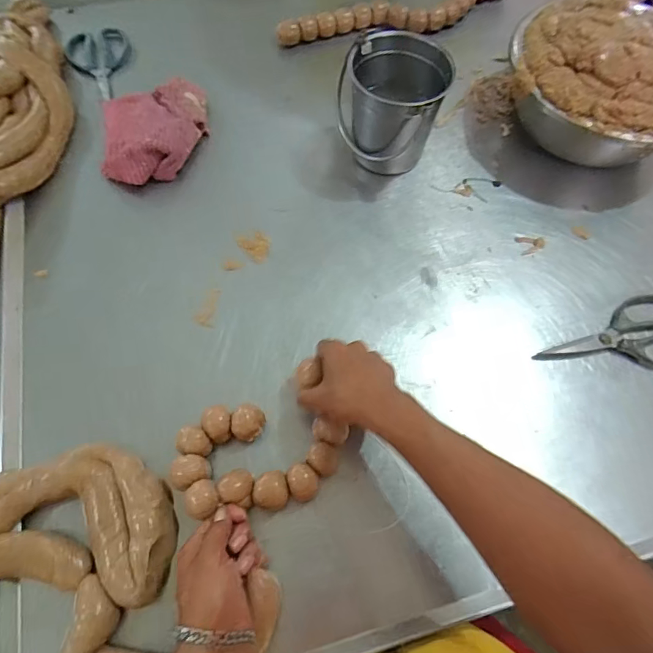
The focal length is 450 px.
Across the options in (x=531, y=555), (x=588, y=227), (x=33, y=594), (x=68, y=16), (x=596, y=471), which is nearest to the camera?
(x=531, y=555)

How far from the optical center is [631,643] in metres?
0.26

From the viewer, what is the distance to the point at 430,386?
0.53 meters

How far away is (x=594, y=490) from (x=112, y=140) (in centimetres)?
74.0

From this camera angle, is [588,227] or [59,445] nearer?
[59,445]

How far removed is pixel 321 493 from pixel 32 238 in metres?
0.49

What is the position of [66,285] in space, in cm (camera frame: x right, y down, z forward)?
(-32.6, -5.1, 56.8)

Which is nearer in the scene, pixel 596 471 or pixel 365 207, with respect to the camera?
pixel 596 471

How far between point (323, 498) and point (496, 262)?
1.219 feet

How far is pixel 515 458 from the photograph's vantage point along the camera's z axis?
20.16 inches

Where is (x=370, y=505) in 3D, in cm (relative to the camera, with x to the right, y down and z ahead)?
(4.7, 19.0, 48.2)

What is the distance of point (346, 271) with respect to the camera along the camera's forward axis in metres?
0.59

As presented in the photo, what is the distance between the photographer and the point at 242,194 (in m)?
0.64

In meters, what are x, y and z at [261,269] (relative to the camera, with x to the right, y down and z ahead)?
(-0.084, -0.073, 0.583)

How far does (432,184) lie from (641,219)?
0.29m

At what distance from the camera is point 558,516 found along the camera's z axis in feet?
1.00

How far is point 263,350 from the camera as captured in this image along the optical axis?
0.54 meters

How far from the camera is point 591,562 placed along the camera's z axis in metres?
0.28

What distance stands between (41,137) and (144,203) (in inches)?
6.74

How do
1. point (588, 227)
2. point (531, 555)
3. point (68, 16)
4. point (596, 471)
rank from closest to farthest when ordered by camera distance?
point (531, 555)
point (596, 471)
point (588, 227)
point (68, 16)

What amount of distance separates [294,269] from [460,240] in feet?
0.75

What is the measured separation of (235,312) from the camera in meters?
0.56

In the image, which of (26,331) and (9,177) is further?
(9,177)
